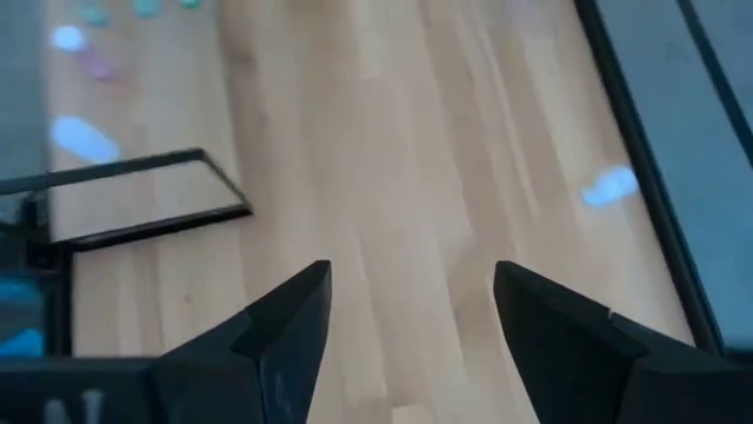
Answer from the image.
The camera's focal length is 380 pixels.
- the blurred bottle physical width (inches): 1.5
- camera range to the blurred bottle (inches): 20.0
